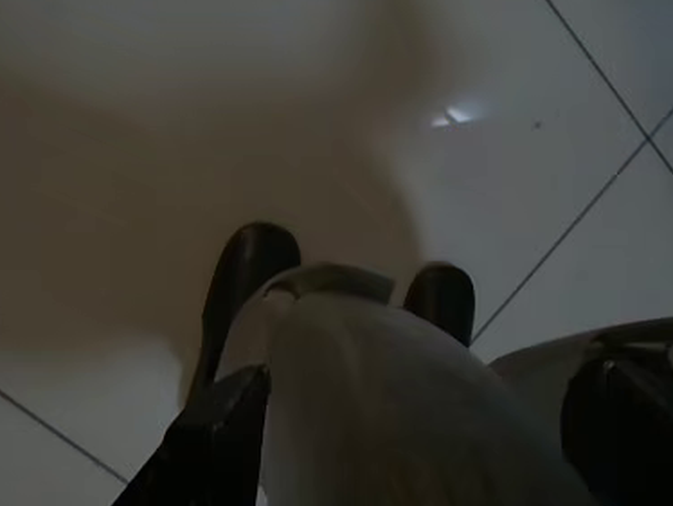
What is the depth value of the surface at (483, 189)?
25 inches
am i right that the surface at (583, 499) is further from camera than the surface at (405, 298)
no
Tell me how far into the scene the surface at (529, 33) sits, measured from the camera.
25 inches
